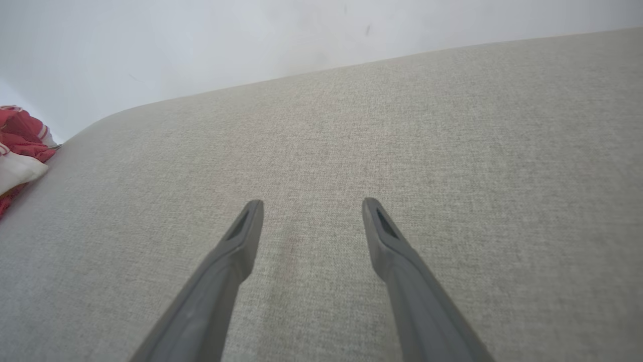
Which object, the spot at 558,205 or the spot at 163,213, has more distance to the camera?
Answer:
the spot at 163,213
Find the real distance, not the image one, between the spot at 457,208 and the spot at 107,111. Use inches.
Answer:
37.6 inches
Answer this for the image: the spot at 140,27 closer to the camera than the spot at 107,111?
Answer:
yes
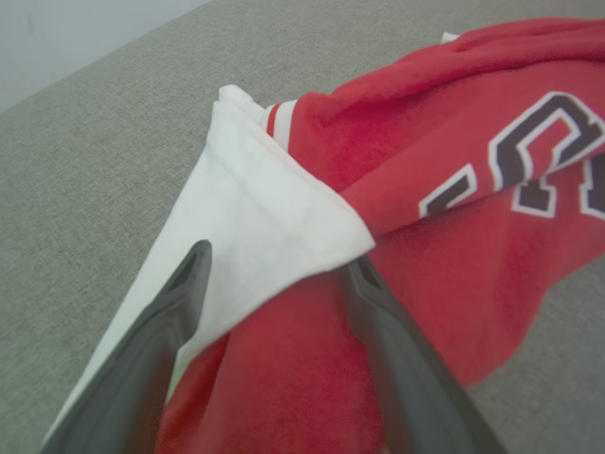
Which object, the spot at 108,217 or the spot at 319,251, has more distance to the camera?
Answer:
the spot at 108,217
Find the real distance, not the image one, between the spot at 505,433 and the spot at 108,217. Use inches.
Answer:
7.0 inches
Answer this for the image: the spot at 96,42 closer to the camera than the spot at 104,319?
Answer:
no
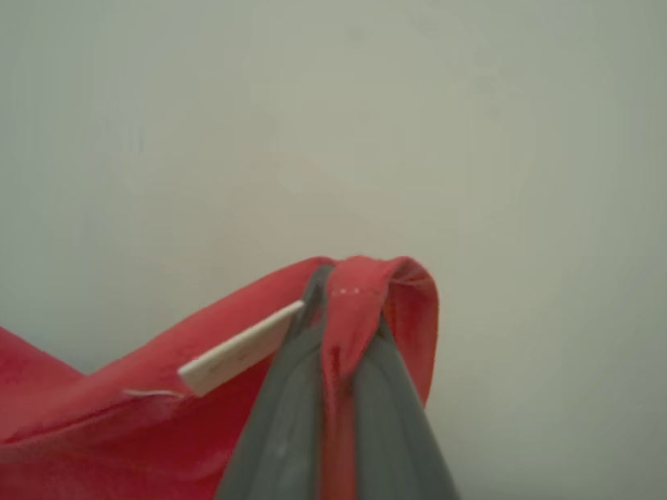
Which object, the spot at 23,311 or the spot at 171,169, has more distance to the camera?
Answer:
the spot at 23,311
Find the real distance, not the image one, between the spot at 600,308 and the spot at 171,169. Use inches.
Answer:
19.8 inches
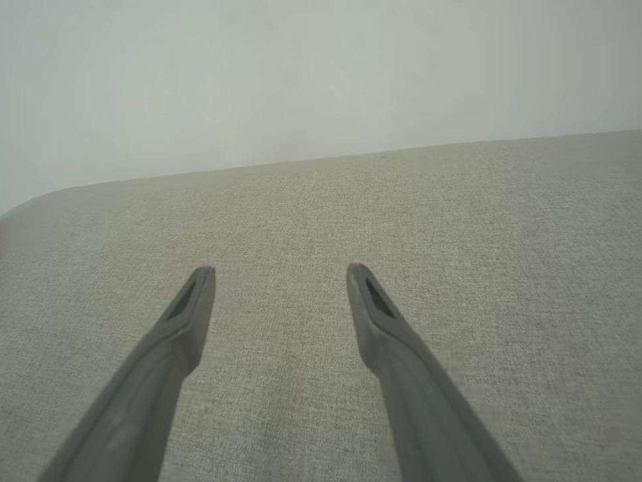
Which object, the spot at 616,87 or the spot at 170,60, has more distance to the camera?
Answer:
the spot at 170,60
Find the real distance, not the image one, between the spot at 342,206 and the spot at 170,60. Use inches.
Answer:
17.9 inches
